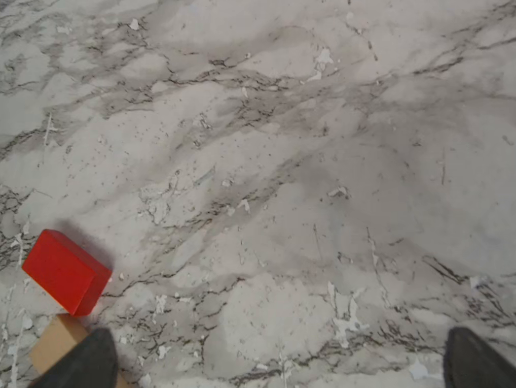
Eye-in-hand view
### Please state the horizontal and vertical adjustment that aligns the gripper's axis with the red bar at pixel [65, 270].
14.0 cm left and 8.0 cm down

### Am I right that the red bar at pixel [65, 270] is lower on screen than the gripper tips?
no

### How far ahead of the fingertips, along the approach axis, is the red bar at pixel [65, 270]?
11.1 cm

